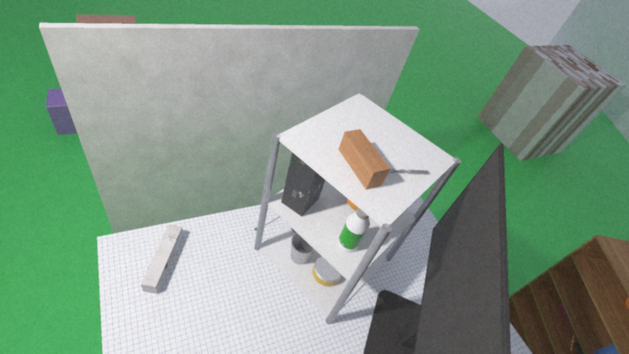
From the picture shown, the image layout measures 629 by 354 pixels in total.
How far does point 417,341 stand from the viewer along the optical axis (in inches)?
32.52

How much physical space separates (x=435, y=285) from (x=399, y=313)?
0.686 feet

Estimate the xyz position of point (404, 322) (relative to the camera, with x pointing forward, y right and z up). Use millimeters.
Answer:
(1001, 249, -405)

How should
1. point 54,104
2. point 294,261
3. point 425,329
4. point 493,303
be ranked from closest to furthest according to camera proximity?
point 493,303 < point 425,329 < point 294,261 < point 54,104

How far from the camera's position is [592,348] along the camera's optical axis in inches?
59.68

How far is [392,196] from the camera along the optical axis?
2.306ft

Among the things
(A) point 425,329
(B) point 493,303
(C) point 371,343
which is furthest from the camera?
(C) point 371,343

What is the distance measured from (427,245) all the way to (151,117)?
3.191 feet

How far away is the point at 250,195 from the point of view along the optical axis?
157.5 cm

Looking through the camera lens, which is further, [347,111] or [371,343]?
[371,343]

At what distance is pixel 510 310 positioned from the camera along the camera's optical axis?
2.09 m

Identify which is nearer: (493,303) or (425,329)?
(493,303)

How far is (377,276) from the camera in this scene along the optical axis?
109.3 cm

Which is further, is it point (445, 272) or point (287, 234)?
point (287, 234)

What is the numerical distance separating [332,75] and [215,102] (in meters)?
0.41

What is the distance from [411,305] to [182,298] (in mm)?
631

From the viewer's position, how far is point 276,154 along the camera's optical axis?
2.566 feet

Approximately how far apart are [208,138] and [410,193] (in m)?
0.78

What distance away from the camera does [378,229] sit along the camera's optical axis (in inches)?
36.35

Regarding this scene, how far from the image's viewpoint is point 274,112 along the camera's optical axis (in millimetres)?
1269

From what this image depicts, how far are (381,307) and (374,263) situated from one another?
14.0cm

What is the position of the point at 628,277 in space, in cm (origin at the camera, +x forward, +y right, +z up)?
(141.8, 123.6, -39.6)

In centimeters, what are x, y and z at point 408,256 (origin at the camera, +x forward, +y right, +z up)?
(116.7, 30.4, -25.6)
